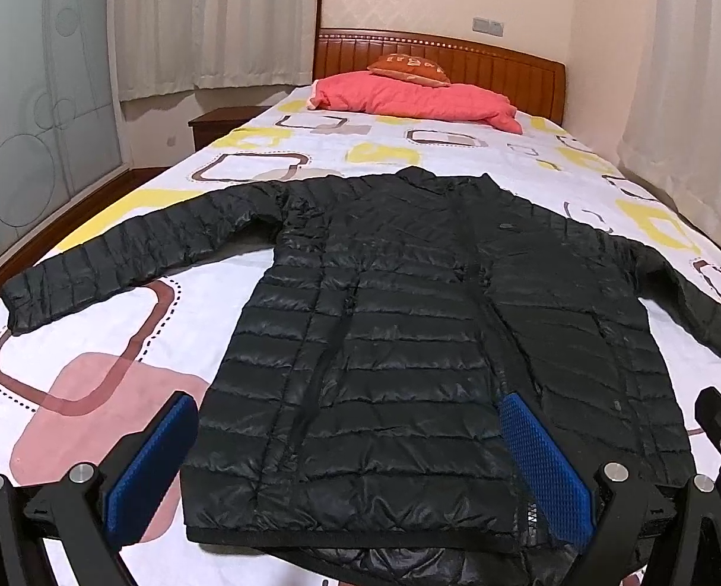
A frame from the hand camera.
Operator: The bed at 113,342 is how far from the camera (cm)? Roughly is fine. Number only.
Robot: 33
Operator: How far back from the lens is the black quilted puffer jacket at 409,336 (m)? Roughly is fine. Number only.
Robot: 0.34
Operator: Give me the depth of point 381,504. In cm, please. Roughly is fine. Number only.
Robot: 19
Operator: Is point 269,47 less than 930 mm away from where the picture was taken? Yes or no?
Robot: no
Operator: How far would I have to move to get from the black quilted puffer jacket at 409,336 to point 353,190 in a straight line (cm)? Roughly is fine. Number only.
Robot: 36
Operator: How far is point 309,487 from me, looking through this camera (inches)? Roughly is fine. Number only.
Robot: 8
